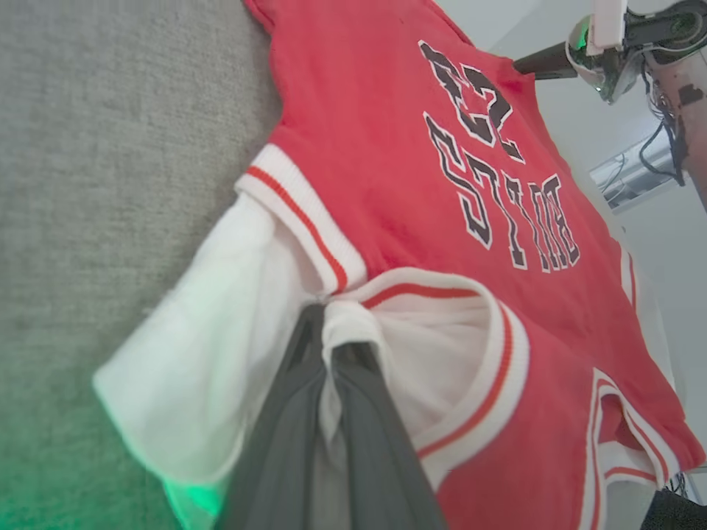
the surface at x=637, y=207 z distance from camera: 1527 mm
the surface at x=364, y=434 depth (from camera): 62 mm
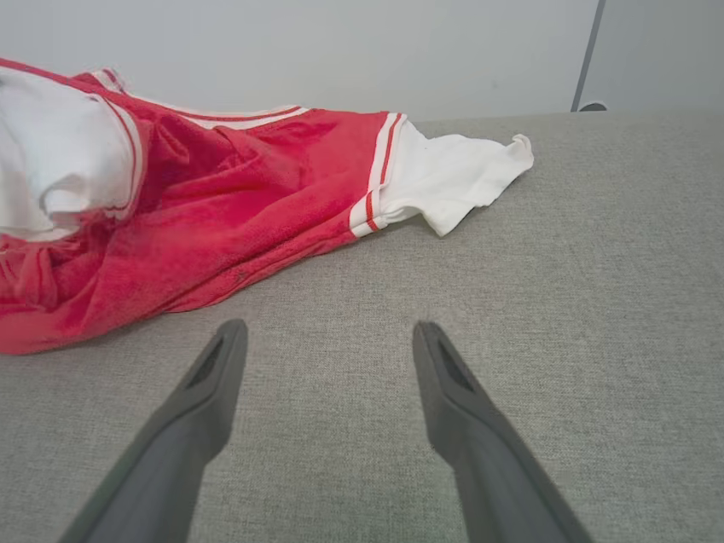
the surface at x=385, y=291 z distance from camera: 245 mm
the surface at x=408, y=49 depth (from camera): 538 mm
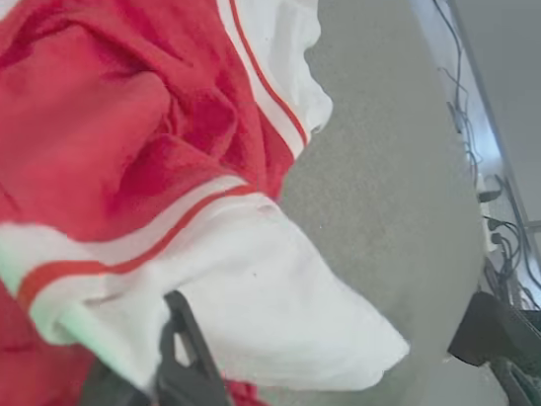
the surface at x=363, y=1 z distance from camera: 531 mm
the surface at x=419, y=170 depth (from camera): 549 mm
